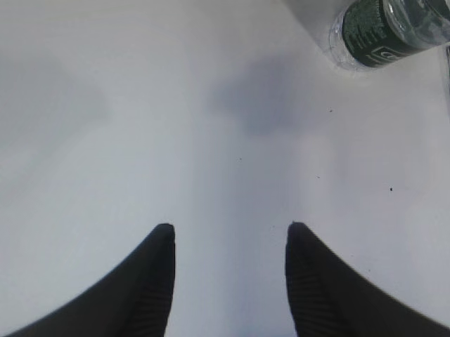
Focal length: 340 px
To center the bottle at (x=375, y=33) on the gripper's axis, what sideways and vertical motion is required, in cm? You'd move 10.4 cm to the right and 6.6 cm up.
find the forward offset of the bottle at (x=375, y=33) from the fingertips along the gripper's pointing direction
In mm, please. Something like 163 mm.
